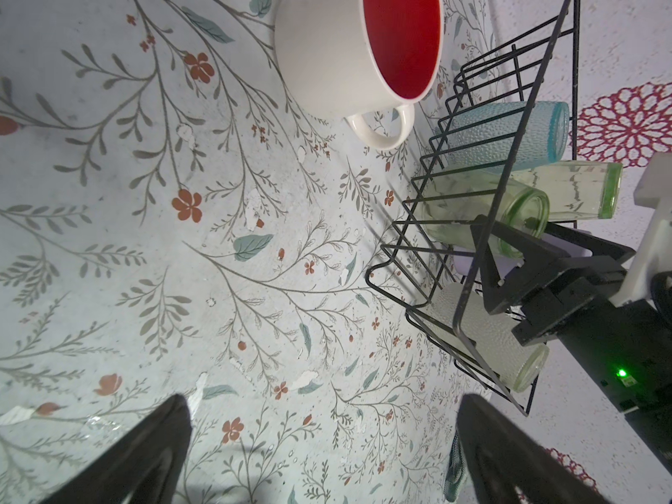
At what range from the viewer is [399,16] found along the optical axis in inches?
7.63

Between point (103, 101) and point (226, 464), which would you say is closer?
point (103, 101)

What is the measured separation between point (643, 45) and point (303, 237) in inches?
21.41

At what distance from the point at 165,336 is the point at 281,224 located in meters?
0.10

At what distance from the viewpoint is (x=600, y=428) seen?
0.68 m

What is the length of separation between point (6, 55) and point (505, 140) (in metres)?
0.36

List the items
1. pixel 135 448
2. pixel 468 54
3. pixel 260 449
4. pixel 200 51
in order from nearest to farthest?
pixel 135 448 → pixel 200 51 → pixel 260 449 → pixel 468 54

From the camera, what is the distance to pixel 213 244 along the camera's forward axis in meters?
0.18

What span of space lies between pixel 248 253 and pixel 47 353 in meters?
0.11

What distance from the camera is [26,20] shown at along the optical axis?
114mm

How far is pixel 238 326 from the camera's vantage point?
207 mm

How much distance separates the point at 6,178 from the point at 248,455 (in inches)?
9.16

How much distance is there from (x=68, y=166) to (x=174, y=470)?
136 millimetres

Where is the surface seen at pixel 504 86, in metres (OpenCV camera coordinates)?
(0.288, -0.266, 0.490)

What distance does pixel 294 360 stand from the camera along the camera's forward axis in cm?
25.1

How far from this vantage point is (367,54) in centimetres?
14.5

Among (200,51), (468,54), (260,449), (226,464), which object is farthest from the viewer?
(468,54)

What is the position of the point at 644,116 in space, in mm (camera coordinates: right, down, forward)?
(498, -204, 470)

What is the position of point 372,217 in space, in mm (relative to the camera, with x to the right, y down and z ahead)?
(37, -34, 296)

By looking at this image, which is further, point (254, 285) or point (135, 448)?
point (254, 285)

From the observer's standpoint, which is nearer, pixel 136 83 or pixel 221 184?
pixel 136 83

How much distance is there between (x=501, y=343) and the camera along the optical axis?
30.9 centimetres

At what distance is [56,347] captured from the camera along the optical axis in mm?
138
